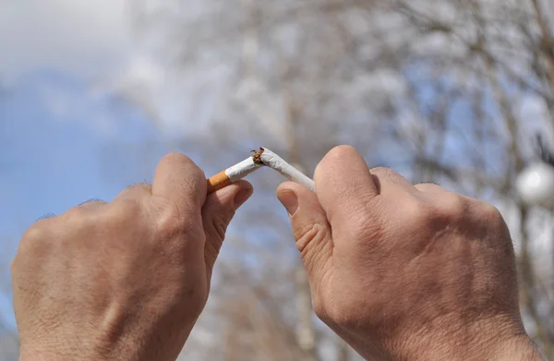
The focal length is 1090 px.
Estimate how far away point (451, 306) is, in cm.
51.2
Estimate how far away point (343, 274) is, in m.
0.52
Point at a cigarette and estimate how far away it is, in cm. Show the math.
Location: (256, 165)
Endpoints: (207, 180), (312, 180)
Apparent size = 312 - 207 = 105 px
Actual size ≈ 5.6 cm
Distance = focal length × actual size / apparent size = 1090 × 5.6 / 105 = 58.1 cm
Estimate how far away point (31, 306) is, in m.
0.52
